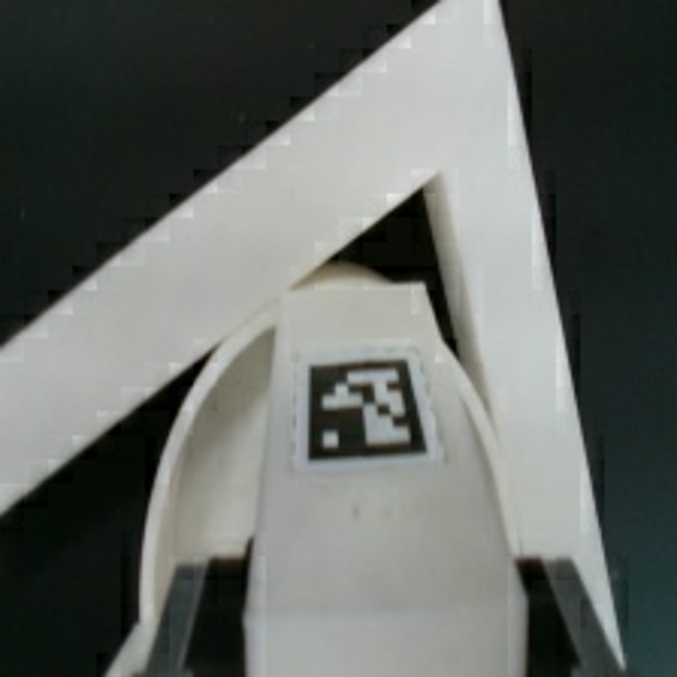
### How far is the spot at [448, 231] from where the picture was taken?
around 120 millimetres

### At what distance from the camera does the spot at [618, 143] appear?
around 145 millimetres

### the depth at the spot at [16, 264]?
around 139 millimetres

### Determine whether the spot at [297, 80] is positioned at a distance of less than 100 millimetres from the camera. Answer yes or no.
no

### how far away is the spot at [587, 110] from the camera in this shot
around 144 millimetres

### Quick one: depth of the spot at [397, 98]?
around 111 millimetres

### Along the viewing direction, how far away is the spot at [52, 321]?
around 112 millimetres

